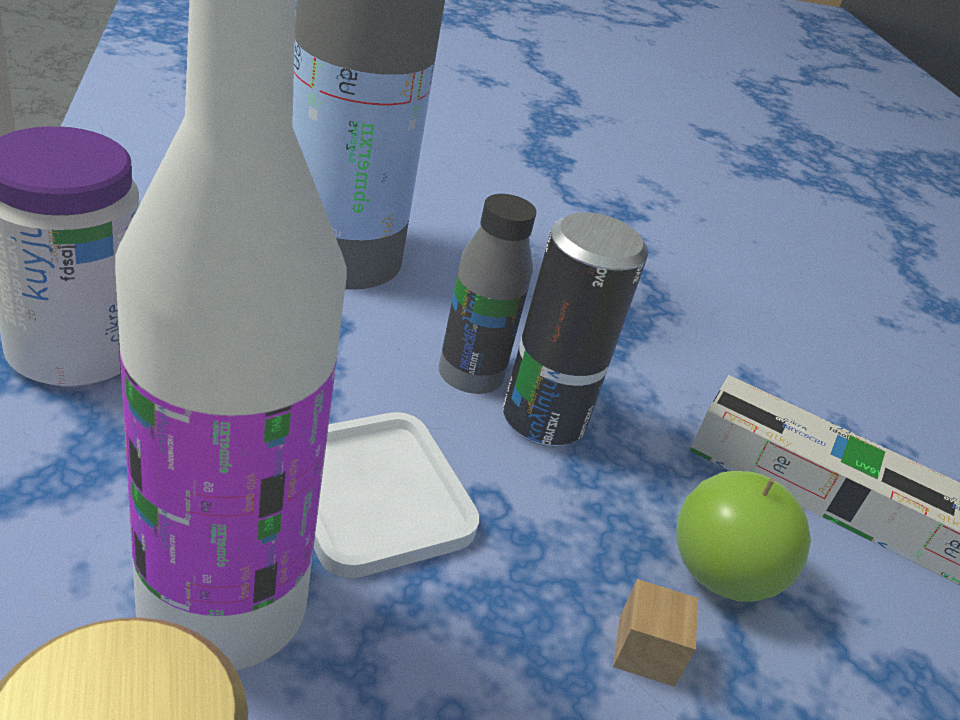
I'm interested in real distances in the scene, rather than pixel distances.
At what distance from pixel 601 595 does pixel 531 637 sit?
0.048 meters

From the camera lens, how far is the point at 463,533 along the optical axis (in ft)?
1.555

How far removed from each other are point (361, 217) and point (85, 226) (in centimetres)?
19.3

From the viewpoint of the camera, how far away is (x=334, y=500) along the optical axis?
48.4 cm

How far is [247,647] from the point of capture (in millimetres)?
395

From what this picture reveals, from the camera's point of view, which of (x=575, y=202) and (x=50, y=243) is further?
(x=575, y=202)

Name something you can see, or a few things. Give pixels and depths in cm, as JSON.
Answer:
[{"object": "tray", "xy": [388, 498], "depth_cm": 49.3}, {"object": "jar", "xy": [62, 252], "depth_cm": 45.8}]

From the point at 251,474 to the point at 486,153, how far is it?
577mm

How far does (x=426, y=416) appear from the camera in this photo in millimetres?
554

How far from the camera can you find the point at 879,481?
531 millimetres

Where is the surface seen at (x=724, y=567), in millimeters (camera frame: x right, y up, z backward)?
(120, -102, -454)

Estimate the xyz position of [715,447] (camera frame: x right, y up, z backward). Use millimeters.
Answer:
(143, -53, -563)

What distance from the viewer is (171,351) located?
0.966ft

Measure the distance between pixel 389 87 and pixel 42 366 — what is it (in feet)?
0.828

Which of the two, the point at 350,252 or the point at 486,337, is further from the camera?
the point at 350,252

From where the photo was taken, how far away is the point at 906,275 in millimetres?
820

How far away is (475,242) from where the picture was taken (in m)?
0.530

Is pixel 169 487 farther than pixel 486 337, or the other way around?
pixel 486 337
